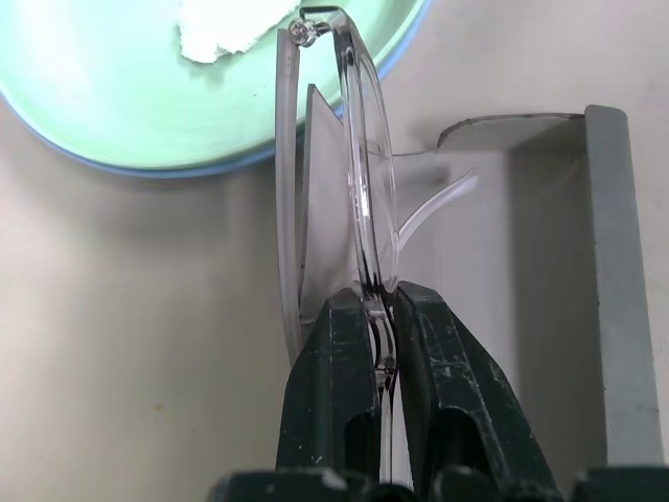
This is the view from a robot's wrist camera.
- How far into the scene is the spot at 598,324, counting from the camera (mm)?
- 116 mm
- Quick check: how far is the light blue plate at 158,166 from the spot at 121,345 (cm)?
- 7.3 cm
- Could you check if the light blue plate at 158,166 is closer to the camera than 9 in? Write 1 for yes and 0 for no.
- 1
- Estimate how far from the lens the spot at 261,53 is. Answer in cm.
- 16.5 cm
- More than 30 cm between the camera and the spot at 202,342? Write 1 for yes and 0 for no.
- 0
